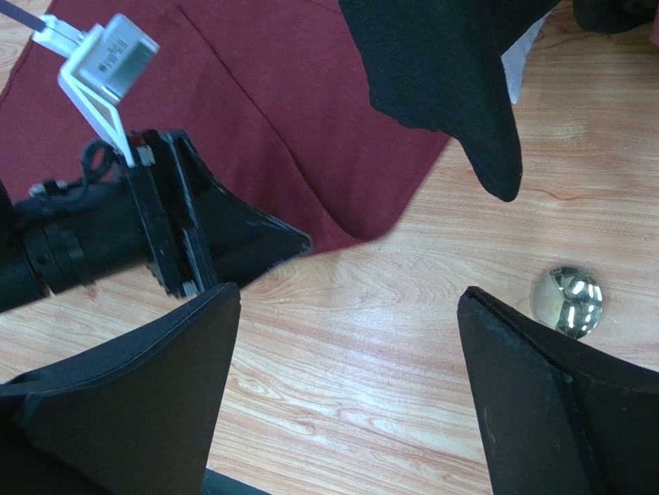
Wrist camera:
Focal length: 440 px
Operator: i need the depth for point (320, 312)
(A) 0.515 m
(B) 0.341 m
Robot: B
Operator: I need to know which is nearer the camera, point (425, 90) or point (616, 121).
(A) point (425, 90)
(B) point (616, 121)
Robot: A
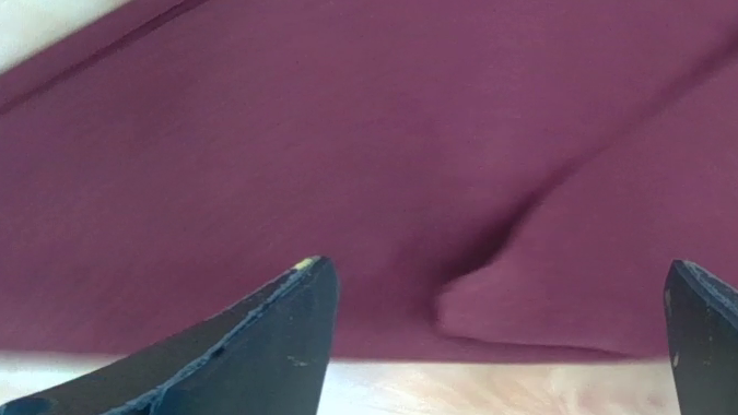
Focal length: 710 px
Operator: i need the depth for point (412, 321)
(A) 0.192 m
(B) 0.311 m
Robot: B
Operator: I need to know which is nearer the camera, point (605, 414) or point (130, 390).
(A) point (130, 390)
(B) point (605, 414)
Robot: A
